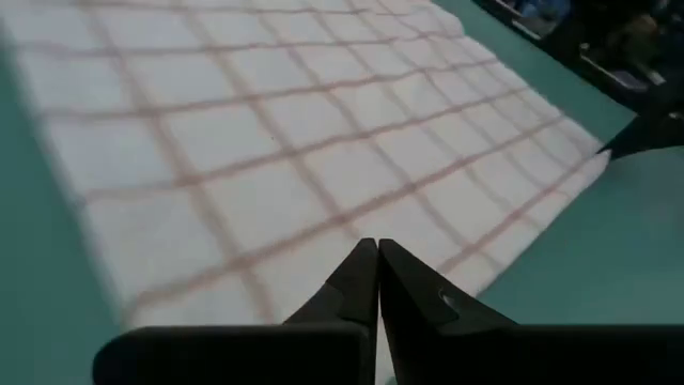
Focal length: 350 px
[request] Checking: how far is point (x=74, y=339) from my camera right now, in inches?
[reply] 5.0in
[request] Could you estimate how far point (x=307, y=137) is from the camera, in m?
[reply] 0.247m
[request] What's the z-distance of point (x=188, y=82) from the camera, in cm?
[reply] 24.1cm
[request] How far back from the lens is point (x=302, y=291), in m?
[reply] 0.171m
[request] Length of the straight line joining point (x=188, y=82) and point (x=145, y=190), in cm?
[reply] 10.0cm
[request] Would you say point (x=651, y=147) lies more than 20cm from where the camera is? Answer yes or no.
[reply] yes
